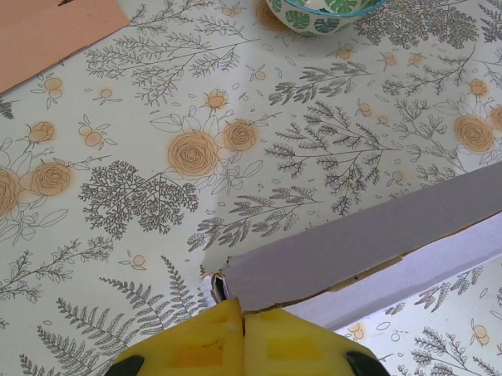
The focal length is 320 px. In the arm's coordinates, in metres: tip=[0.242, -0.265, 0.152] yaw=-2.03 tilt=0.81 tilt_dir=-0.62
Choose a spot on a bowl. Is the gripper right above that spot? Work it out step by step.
Bowl: at (323, 15)
Going straight down, the gripper lands at: (212, 318)
Gap right in the image ~ 0.080 m
Gap up in the image ~ 0.219 m
Image right, in the arm's axes = (cos(yaw), sin(yaw)) = (cos(-2.03), sin(-2.03)) = (-0.443, -0.896)
Image up, in the arm's axes = (-sin(yaw), cos(yaw)) = (0.896, -0.443)
Move = gap right * image right + gap up * image up = 0.080 * (-0.443, -0.896) + 0.219 * (0.896, -0.443) = (0.161, -0.169) m
Goal = tip + move = (0.242, -0.265) + (0.161, -0.169) = (0.403, -0.434) m
Distance to move = sqrt(0.161**2 + (-0.169)**2) = 0.233 m
Lined up (within 0.02 m)? 0.233 >= 0.02, so no
